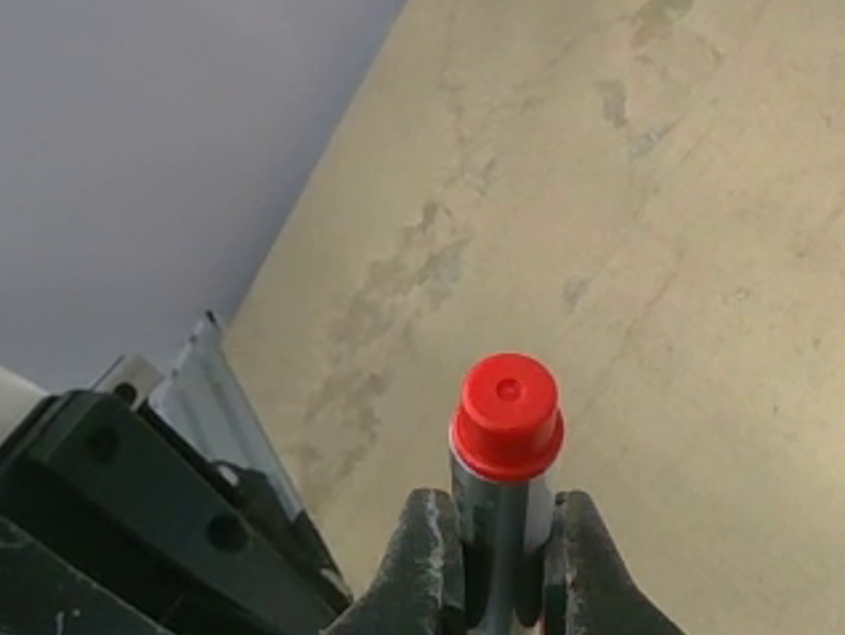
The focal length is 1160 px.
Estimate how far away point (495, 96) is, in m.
0.616
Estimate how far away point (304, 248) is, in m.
0.751
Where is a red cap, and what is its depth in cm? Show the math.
Pixel: (511, 399)
Edge pixels: (507, 354), (507, 482)
Apparent size = 482 - 354 = 128 px
True size ≈ 1.2 cm
Depth = focal length * true size / apparent size = 1160 * 1.2 / 128 = 10.9 cm
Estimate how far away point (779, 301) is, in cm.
40.1
